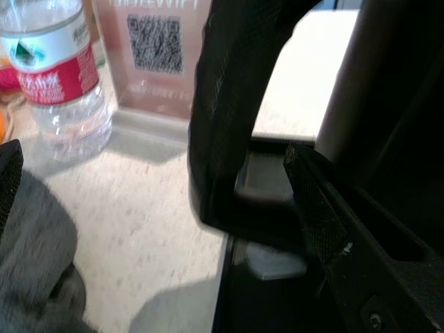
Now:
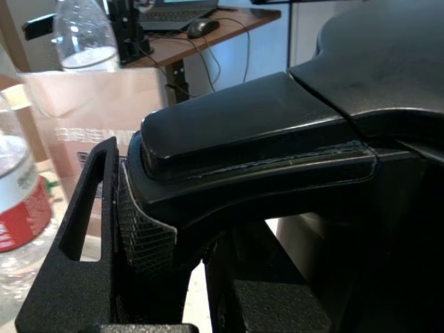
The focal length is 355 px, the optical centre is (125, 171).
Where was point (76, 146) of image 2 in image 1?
[127, 11]
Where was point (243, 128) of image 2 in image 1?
out of view
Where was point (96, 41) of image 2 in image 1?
out of view
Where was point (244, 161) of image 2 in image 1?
moved
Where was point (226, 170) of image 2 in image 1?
moved
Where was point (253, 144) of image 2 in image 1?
moved
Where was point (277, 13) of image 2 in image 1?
out of view
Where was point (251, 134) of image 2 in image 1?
moved
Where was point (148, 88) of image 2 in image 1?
out of view
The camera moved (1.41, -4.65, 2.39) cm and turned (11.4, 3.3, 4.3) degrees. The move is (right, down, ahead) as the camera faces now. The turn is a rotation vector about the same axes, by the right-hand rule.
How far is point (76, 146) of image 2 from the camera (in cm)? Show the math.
Match in image 1: (127, 11)
Lens distortion: small
Corrected for the turn = (127, 11) rotated by (-11.4, -3.3, -4.3) degrees = (98, 91)
Parallax in y = 91 - 146 = -55 px
Pixels from centre = 91 - 171 = -80 px
Depth = (focal length * move down - pixels from centre * move ahead) / parallax = (355 * (-4.65) - (-80) * 2.39) / (-55) = (-1650.75 - (-191.2)) / (-55) = -1459.55 / (-55) = 26.5 cm
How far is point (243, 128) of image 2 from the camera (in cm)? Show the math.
Match in image 1: out of view, so can't triangulate
Estimated depth ~ 7.4 cm
